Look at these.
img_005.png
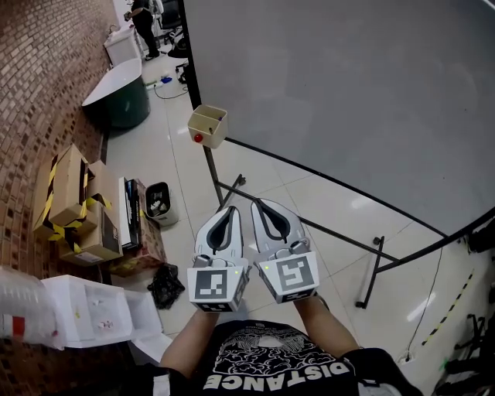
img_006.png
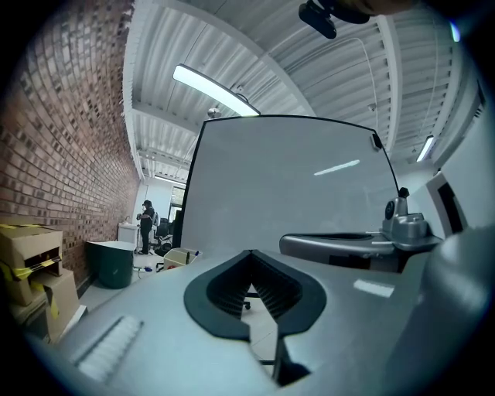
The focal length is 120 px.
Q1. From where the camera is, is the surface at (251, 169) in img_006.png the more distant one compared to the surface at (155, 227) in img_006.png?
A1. no

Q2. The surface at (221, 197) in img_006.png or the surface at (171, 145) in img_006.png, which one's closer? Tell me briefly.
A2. The surface at (221, 197) in img_006.png, I think.

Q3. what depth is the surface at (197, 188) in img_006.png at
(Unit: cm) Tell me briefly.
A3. About 52.2cm from the camera.

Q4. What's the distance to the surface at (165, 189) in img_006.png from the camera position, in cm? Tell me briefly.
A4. About 371.3cm from the camera.

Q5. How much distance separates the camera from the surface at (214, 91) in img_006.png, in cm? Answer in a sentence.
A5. That's 107.3cm.

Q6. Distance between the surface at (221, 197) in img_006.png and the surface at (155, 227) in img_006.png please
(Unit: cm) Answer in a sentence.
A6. It's about 442.5cm.

